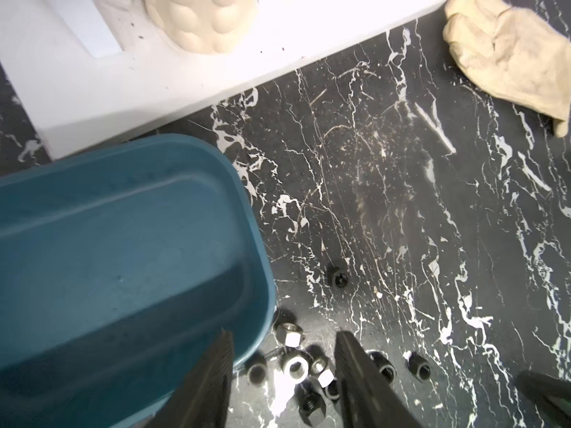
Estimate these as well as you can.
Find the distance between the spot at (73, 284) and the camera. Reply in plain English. Its depth is about 20.7 cm.
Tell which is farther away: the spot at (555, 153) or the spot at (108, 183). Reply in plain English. The spot at (555, 153) is deeper.
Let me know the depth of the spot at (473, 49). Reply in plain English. Approximately 29.9 cm.
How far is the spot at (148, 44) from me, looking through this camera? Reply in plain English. I'd say 21.6 cm.
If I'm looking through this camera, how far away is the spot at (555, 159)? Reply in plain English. Close to 33.6 cm.
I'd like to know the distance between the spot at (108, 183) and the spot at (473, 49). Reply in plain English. That's roughly 43.4 cm.
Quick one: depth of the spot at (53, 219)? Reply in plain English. Roughly 20.4 cm from the viewpoint.
